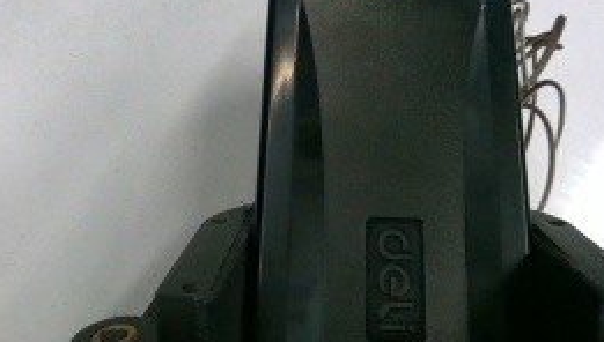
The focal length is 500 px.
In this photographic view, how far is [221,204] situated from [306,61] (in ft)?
0.19

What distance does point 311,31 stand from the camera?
3.62 inches

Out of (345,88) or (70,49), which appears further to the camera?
(70,49)

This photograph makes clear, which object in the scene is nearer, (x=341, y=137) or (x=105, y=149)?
(x=341, y=137)

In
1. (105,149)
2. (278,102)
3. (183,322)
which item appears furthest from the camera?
(105,149)

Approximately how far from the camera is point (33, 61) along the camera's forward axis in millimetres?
150

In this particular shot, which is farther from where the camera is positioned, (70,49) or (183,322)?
(70,49)

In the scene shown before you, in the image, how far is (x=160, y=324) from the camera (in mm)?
66

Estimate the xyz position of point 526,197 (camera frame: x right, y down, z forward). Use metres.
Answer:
(0.038, 0.004, 0.082)

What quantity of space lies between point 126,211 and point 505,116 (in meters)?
0.10

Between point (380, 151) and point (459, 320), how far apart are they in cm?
3.0

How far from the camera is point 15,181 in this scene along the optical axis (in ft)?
0.45

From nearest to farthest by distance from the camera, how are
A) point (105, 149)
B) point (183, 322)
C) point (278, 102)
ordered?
point (183, 322) < point (278, 102) < point (105, 149)

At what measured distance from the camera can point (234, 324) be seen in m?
0.07

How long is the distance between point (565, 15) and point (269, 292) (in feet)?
0.45

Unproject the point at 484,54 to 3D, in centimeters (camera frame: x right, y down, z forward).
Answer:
(3.3, -2.1, 8.9)

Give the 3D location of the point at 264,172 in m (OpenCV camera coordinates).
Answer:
(-0.006, 0.000, 0.084)

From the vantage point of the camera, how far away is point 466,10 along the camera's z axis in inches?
3.60

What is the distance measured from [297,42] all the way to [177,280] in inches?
1.83

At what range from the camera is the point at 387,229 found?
0.08 meters

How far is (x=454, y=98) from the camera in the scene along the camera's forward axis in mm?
86

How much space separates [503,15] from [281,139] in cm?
4.7

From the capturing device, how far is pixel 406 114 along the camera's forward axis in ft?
0.28
